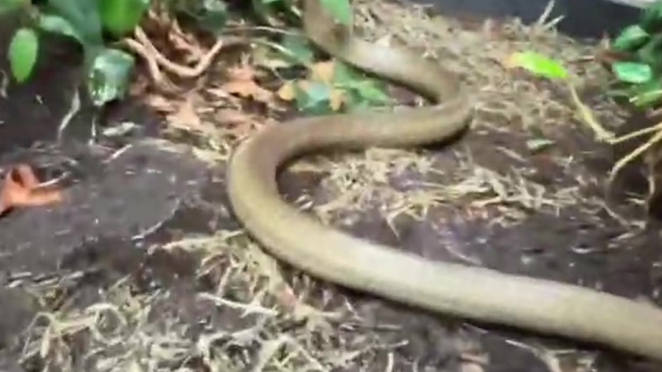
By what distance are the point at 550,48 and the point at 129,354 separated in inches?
64.2

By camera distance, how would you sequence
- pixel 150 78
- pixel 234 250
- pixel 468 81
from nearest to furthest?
pixel 234 250 < pixel 150 78 < pixel 468 81

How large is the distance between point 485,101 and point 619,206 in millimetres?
521

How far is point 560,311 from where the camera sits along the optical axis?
5.07 feet

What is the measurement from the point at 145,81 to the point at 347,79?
0.48m

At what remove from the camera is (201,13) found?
7.35 ft

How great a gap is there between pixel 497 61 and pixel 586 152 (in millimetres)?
520

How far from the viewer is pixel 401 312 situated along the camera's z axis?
1582mm

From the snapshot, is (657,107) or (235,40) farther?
(235,40)

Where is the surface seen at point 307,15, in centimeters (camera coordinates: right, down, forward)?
(-5, -39, 239)

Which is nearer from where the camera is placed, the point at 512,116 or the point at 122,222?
the point at 122,222

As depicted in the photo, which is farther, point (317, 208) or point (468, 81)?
point (468, 81)

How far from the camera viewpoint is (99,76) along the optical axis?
1.92 metres

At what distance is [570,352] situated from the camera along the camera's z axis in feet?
5.06

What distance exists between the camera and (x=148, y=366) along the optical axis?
1.39m

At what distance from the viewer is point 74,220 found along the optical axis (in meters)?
1.65

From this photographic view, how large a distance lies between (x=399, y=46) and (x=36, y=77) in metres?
0.95

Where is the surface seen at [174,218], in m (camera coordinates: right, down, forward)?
(-0.25, 0.05, 1.70)

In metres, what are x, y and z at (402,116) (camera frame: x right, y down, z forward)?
(0.14, -0.14, 2.10)

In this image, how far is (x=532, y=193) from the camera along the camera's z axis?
1949 millimetres

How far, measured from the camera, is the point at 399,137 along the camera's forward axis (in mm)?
2079

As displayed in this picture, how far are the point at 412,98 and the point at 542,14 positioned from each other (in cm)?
64

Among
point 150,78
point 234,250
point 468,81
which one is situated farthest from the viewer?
point 468,81
